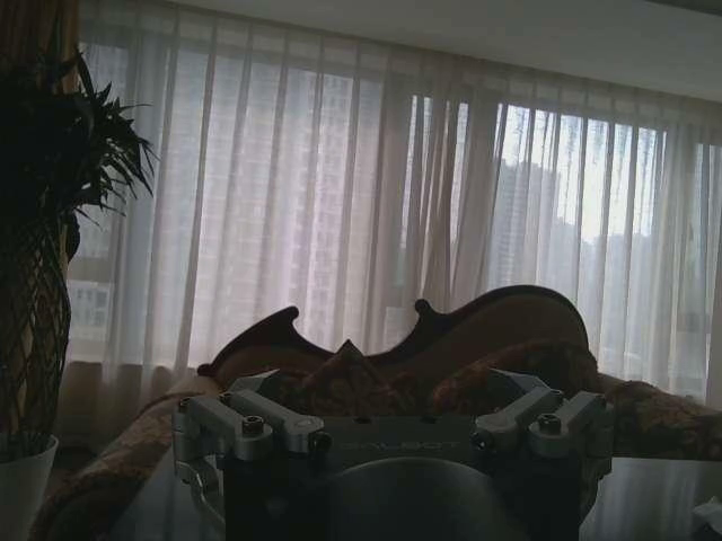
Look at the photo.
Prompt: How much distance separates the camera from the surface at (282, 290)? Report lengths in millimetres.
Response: 2349 millimetres

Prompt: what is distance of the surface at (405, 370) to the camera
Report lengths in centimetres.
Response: 176.3 centimetres

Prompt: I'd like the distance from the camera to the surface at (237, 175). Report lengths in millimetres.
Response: 2307 millimetres

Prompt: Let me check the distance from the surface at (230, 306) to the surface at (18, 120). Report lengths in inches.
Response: 47.6 inches

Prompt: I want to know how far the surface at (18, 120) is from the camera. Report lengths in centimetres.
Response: 135.0 centimetres

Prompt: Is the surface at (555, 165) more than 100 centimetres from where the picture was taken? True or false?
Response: true

